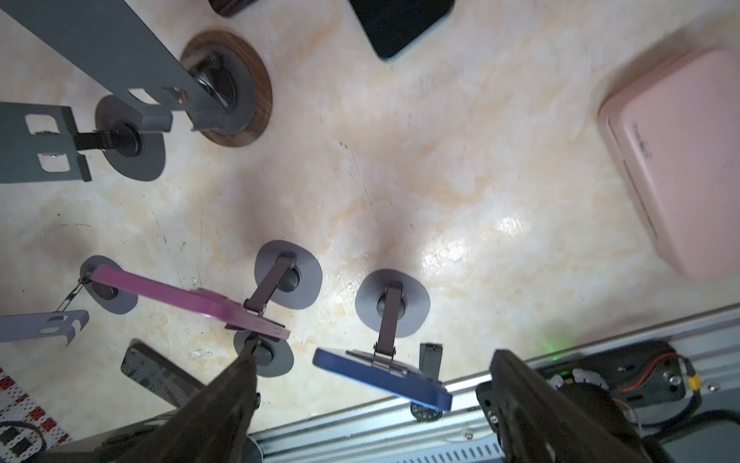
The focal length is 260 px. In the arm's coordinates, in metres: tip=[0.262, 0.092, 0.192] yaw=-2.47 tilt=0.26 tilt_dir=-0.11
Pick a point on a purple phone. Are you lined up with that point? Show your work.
Purple phone: pixel (192, 303)
Going straight down, the gripper lands at: (404, 226)
Error right in the picture ≈ -0.088 m
Error up in the picture ≈ 0.008 m (measured in the arm's xy plane; from this camera angle, the point appears below the landing spot)
Picture right, in the arm's axes = (cos(yaw), sin(yaw)) = (cos(-2.47), sin(-2.47)) = (-0.783, -0.622)
Picture up, in the arm's axes = (-sin(yaw), cos(yaw)) = (0.622, -0.783)
Move = error right · picture right + error up · picture up = -0.088 · (-0.783, -0.622) + 0.008 · (0.622, -0.783) = (0.074, 0.048) m
Goal = tip + move = (0.262, 0.092) + (0.074, 0.048) = (0.336, 0.140) m
Distance to move = √(0.074² + 0.048²) = 0.088 m
Lined up (within 0.02 m)? 0.088 ≥ 0.02, so no
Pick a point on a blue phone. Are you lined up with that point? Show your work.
Blue phone: pixel (381, 375)
Going straight down, the gripper lands at: (404, 226)
Error right in the picture ≈ 0.001 m
Error up in the picture ≈ -0.020 m
Picture right, in the arm's axes = (cos(yaw), sin(yaw)) = (cos(-2.47), sin(-2.47)) = (-0.783, -0.622)
Picture up, in the arm's axes = (-sin(yaw), cos(yaw)) = (0.622, -0.783)
Move = error right · picture right + error up · picture up = 0.001 · (-0.783, -0.622) + (-0.020) · (0.622, -0.783) = (-0.013, 0.015) m
Goal = tip + move = (0.262, 0.092) + (-0.013, 0.015) = (0.249, 0.107) m
Distance to move = √((-0.013)² + 0.015²) = 0.01985 m
Lined up (within 0.02 m)? 0.01985 < 0.02, so yes
